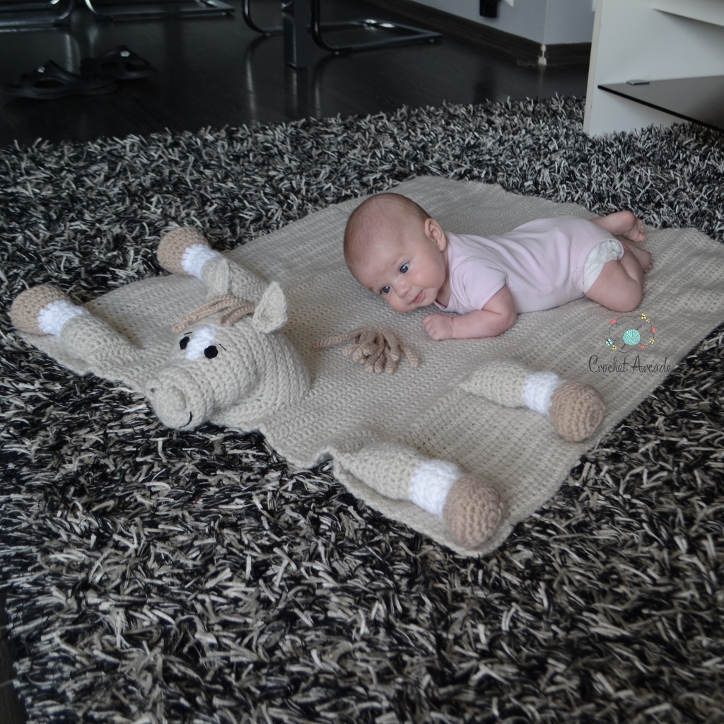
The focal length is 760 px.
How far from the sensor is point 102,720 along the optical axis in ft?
2.10

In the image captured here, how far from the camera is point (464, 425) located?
97 centimetres

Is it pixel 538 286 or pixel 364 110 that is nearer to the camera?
pixel 538 286

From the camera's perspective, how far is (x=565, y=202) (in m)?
1.59

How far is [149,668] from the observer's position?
68 centimetres

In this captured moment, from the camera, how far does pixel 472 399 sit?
40.1 inches

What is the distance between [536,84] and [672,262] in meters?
1.50

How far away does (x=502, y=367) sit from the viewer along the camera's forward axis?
101 cm

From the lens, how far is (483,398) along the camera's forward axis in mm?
1021

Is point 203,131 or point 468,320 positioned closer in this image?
point 468,320

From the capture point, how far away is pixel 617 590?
73 cm

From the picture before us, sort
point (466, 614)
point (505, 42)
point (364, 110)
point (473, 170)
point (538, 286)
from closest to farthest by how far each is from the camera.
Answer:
point (466, 614), point (538, 286), point (473, 170), point (364, 110), point (505, 42)

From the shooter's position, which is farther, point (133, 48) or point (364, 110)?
point (133, 48)

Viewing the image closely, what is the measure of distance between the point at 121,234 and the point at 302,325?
0.51m

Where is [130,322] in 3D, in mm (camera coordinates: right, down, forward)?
(-363, -62, 1188)

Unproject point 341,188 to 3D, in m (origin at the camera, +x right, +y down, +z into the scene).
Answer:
(-0.05, -0.39, 1.70)

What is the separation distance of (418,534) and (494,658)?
0.17 meters

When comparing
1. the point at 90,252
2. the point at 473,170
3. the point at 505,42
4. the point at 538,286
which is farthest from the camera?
the point at 505,42

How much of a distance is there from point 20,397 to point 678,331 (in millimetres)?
960

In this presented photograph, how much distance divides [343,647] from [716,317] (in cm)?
82

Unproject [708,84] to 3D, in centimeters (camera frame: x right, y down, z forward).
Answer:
(92, -74, 201)

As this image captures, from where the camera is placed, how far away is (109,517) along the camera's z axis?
85 centimetres

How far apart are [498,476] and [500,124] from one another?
1.46 meters
